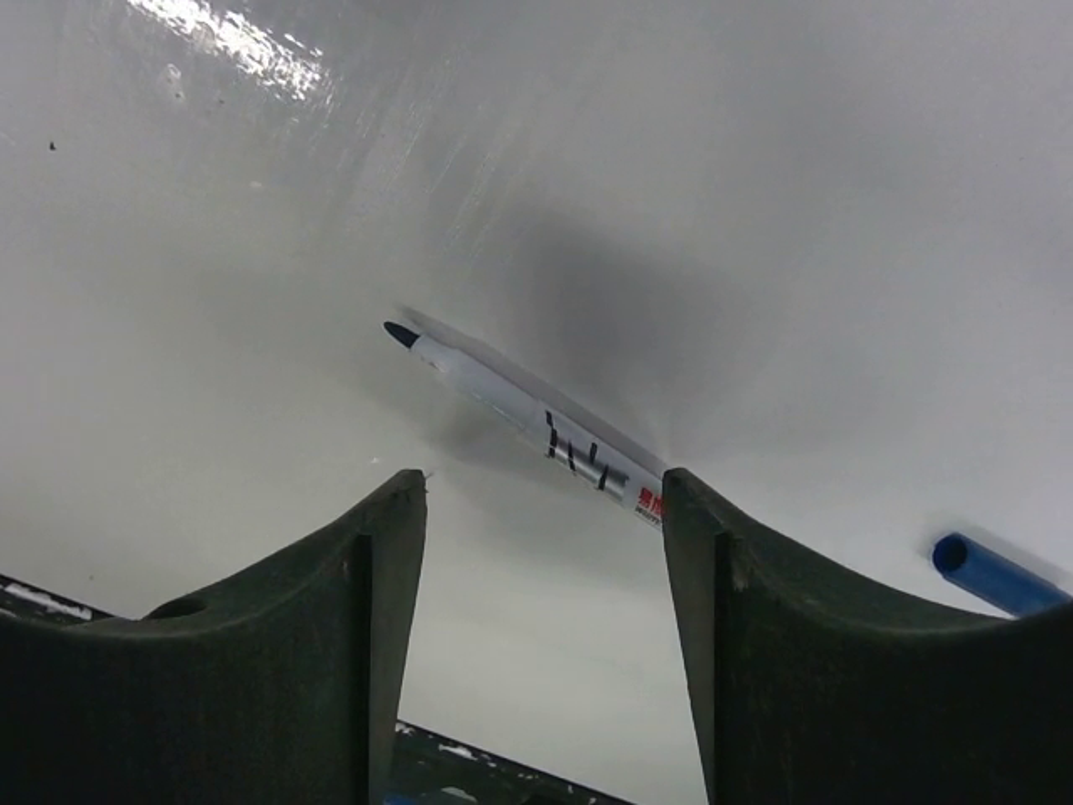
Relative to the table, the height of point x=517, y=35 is 0.00 m.
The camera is 0.11 m above the table.
